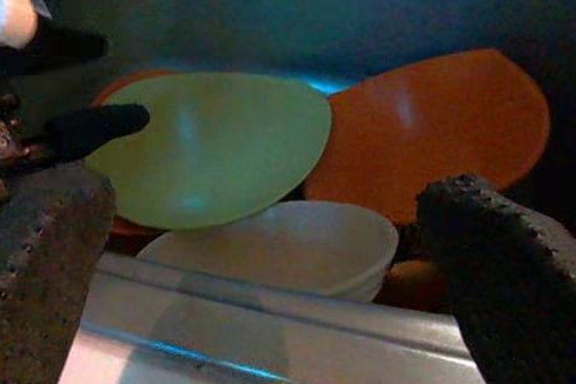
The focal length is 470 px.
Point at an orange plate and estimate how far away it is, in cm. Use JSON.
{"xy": [424, 121], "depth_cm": 37.4}
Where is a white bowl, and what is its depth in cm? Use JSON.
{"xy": [291, 244], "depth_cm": 31.6}
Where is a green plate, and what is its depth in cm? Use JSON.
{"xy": [251, 136], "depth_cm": 41.1}
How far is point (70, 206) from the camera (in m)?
0.082
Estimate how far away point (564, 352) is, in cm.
6.5
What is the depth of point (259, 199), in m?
0.354
